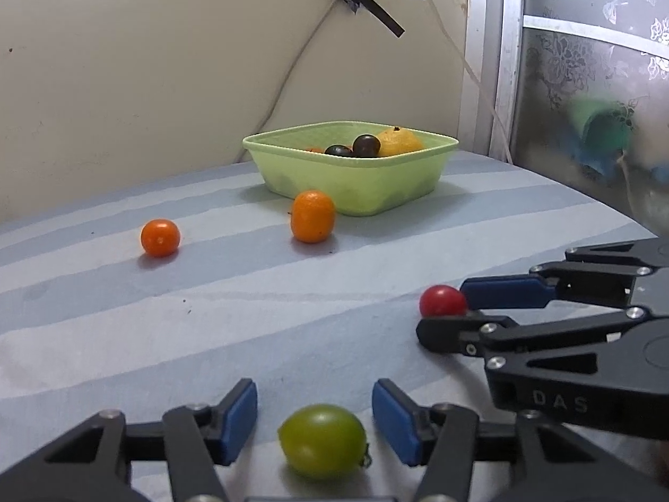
Would a person carrying the striped cloth at 35,325 over to the green tomato at 324,440 have to move it toward the right or the left side of the photo?

Right.

Suppose the fingers open to 2 inches. Is the green tomato at 324,440 narrow enough to slip between them?

Yes.

Relative to the striped cloth at 35,325, which way is the light green basket at 362,186 in the photo: right or left?

Right.

Depth check: is the light green basket at 362,186 closer to or farther from the camera than the red tomato at 439,301 is? Answer closer or farther.

Farther.

Which horizontal direction does the red tomato at 439,301 take toward the striped cloth at 35,325 in this image, right or left?

Left.

Measured from the green tomato at 324,440, is the striped cloth at 35,325 up or down in the camera frame?

Up.

To be at the striped cloth at 35,325, must the green tomato at 324,440 go farther from the camera or closer to it?

Farther.

